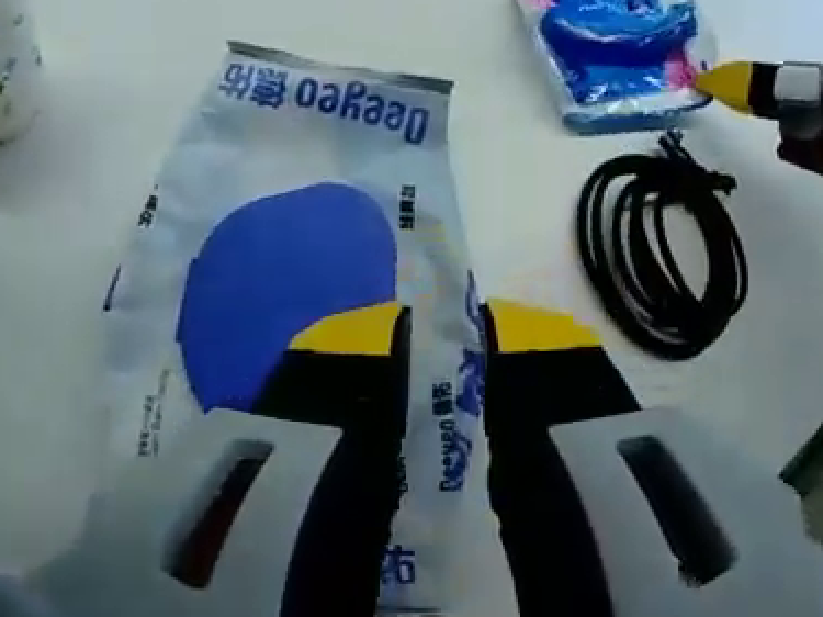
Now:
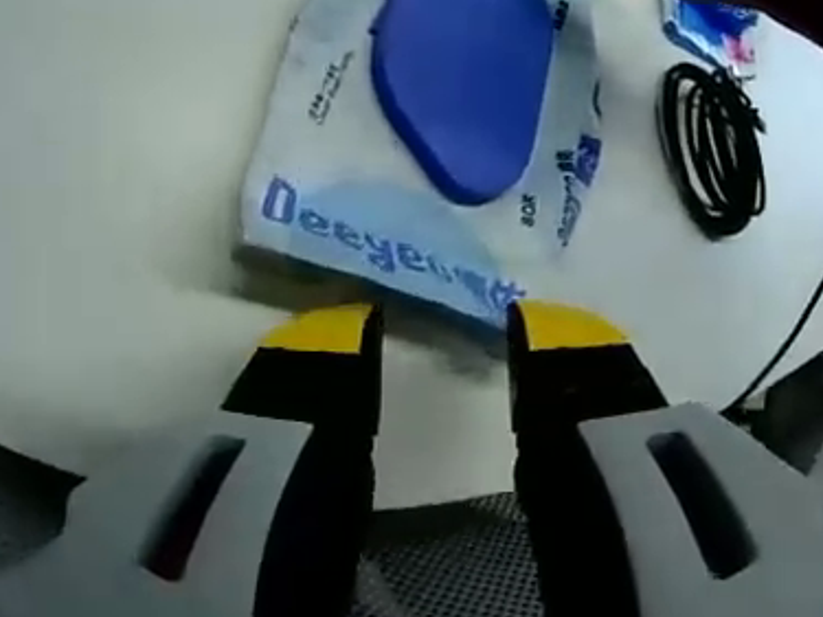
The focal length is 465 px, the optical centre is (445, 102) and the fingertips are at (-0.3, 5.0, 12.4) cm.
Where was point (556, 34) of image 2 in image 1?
[403, 235]
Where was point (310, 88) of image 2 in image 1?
[133, 429]
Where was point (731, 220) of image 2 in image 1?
[703, 328]
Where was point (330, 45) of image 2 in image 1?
[138, 373]
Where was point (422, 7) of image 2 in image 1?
[224, 287]
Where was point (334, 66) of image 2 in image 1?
[151, 397]
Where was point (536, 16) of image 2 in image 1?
[371, 228]
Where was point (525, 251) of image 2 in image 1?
[407, 521]
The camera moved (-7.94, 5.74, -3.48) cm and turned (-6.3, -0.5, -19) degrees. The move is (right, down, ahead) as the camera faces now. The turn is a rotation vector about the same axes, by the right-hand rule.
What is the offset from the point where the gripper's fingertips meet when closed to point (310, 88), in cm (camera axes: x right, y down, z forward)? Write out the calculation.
In image 1: (133, 429)
Lens distortion: too large to triangulate
Depth by eye ≈ 13.5 cm
Right of the camera = (x - centre x) · depth / focal length = (310 - 445) · 13.5 / 465 = -3.9 cm
Down from the camera = (y - centre y) · depth / focal length = (88 - 102) · 13.5 / 465 = -0.4 cm
From the fingertips = (right, down, depth) - fingertips = (-3.9, -0.4, 13.5) - (-0.3, 5.0, 12.4) = (-3.6, -5.4, 1.1) cm
Between the fingers? no
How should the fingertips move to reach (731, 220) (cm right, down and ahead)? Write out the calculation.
In image 1: (703, 328)
Lens distortion: too large to triangulate
Depth by eye ≈ 22.9 cm
Right of the camera ≈ 16.8 cm
Down from the camera ≈ 6.9 cm
From the fingertips = (right, down, depth) - fingertips = (16.8, 6.9, 22.9) - (-0.3, 5.0, 12.4) = (17.1, 1.9, 10.5) cm
Between the fingers? no
